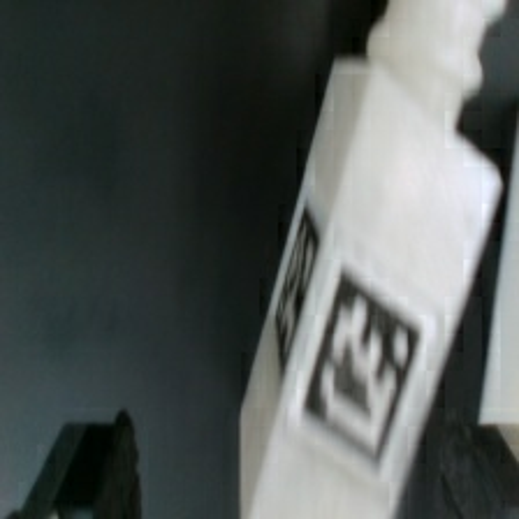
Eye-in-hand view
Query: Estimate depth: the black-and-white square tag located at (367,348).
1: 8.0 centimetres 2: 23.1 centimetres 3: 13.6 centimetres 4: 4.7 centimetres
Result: 1
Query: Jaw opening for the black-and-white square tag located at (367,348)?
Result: 1.9 centimetres
